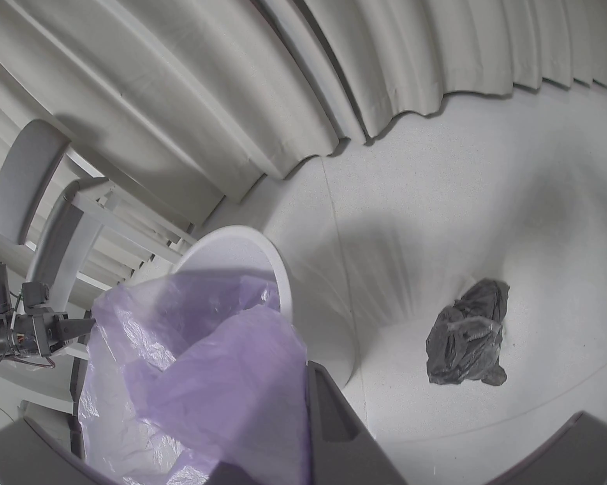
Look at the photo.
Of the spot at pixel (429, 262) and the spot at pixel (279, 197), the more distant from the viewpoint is the spot at pixel (279, 197).
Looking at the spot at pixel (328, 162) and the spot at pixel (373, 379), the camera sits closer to the spot at pixel (373, 379).
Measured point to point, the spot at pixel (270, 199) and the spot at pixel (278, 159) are 0.133m apart.
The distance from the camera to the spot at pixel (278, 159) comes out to 0.601m.
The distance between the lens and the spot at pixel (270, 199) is 0.656m.
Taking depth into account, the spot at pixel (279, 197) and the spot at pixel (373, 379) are 0.547m apart.
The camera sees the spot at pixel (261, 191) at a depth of 0.714m.
